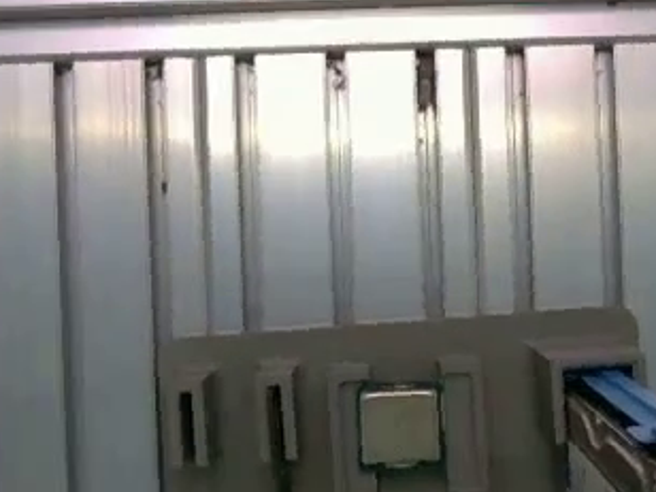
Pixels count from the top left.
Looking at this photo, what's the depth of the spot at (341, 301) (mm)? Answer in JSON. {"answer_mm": 377}
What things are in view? A grooved metal surface, a grey slotted holder, a square chip, and a partly visible blue and metallic object
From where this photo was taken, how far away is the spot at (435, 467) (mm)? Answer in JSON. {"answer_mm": 364}
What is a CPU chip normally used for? Processing instructions in a computer
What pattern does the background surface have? It has vertical grooves running between flat, shiny silver panels.
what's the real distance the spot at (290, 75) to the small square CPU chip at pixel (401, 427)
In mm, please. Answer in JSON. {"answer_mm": 159}
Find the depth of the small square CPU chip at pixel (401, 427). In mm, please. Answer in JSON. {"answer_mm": 353}
